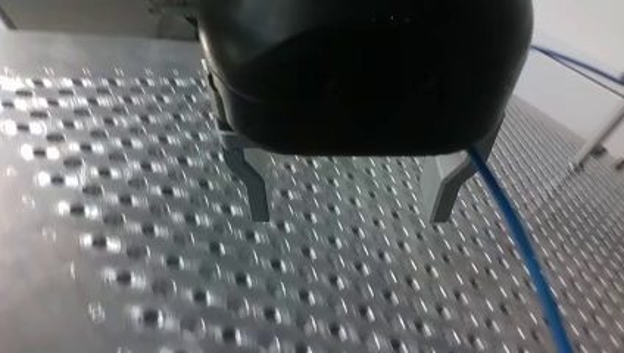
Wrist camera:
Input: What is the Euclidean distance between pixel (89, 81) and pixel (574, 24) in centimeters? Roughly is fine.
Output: 109 centimeters.
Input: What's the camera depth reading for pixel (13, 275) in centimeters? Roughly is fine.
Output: 15 centimeters.
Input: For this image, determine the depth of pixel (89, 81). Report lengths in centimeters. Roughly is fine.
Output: 26 centimeters.
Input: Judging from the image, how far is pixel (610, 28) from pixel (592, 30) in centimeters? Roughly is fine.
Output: 3 centimeters.
